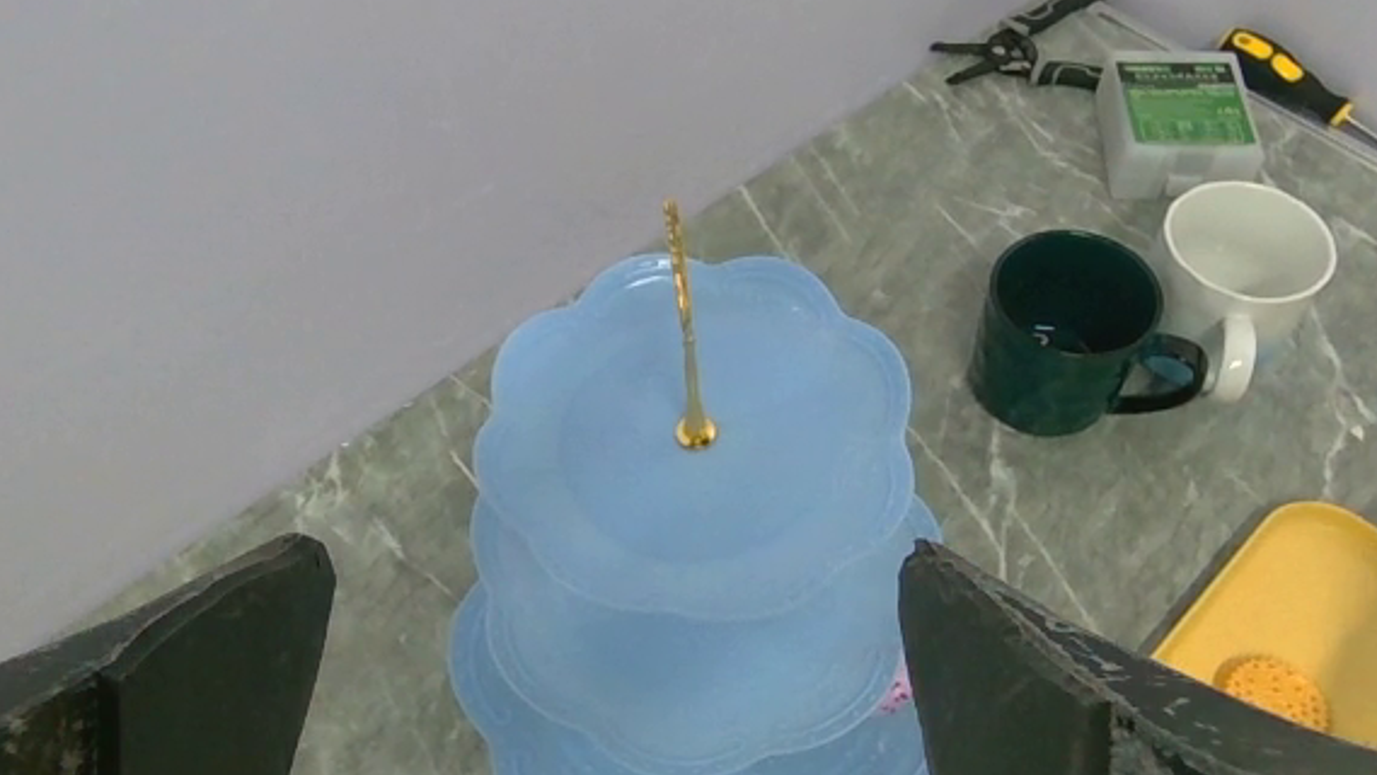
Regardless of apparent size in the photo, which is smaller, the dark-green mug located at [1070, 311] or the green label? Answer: the green label
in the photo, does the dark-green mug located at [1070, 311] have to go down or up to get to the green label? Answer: up
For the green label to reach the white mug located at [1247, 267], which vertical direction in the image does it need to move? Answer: down
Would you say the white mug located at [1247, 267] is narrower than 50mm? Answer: no
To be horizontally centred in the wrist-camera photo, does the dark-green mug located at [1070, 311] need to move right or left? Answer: left
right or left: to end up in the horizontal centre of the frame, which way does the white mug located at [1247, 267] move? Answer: left
